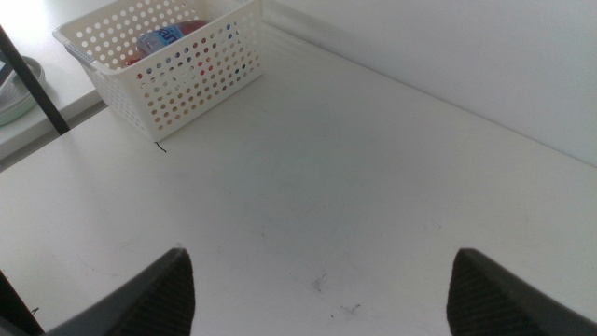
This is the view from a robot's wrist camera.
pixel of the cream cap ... not in frame
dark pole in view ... YES
